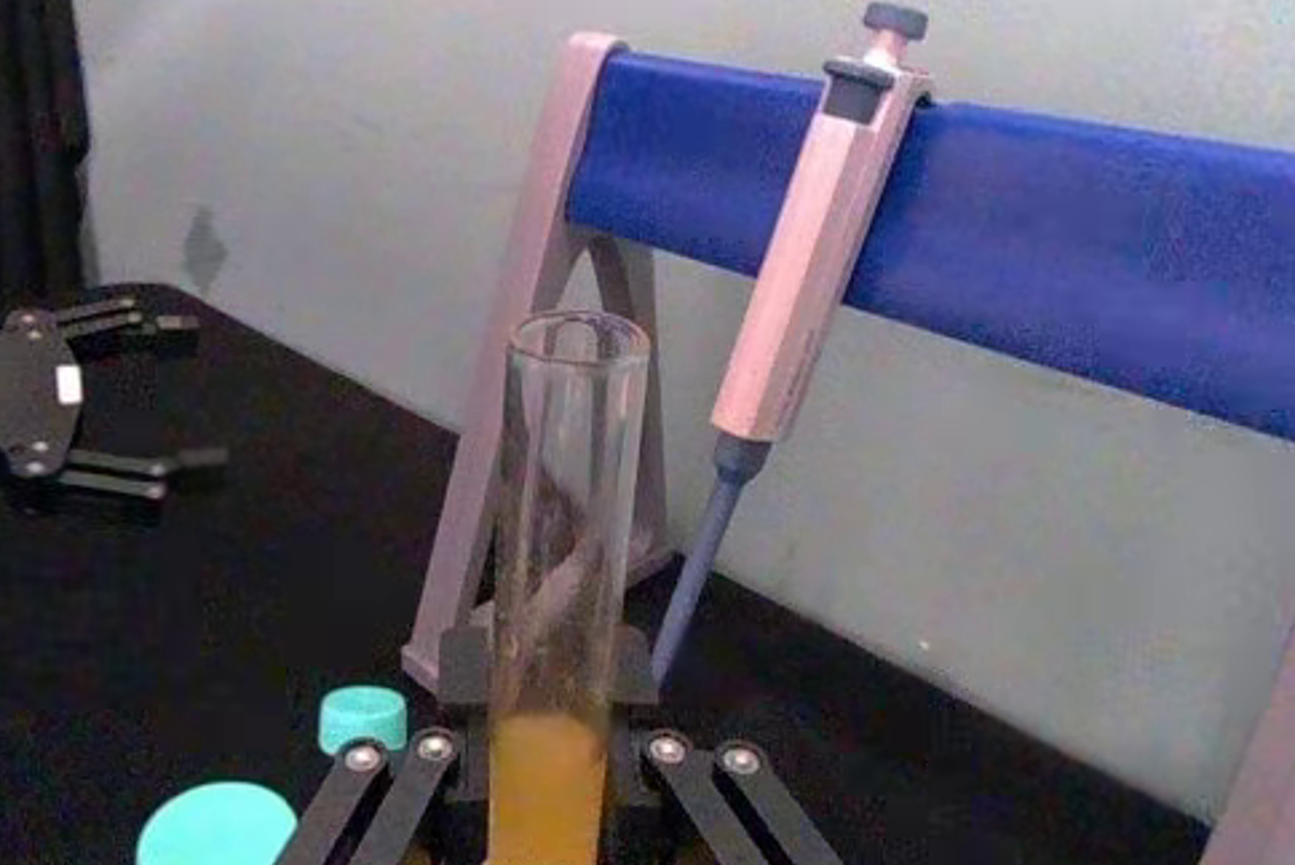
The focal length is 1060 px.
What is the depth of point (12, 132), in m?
0.938
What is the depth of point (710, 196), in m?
0.368
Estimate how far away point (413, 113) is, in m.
0.654
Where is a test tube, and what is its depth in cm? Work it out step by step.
Pixel: (539, 571)
Endpoints: (495, 586), (620, 597)
Size in pixels = √((620 - 495)² + (597 - 586)²) = 125 px
Actual size ≈ 1.6 cm
Depth = focal length × actual size / size in pixels = 1060 × 1.6 / 125 = 13.6 cm
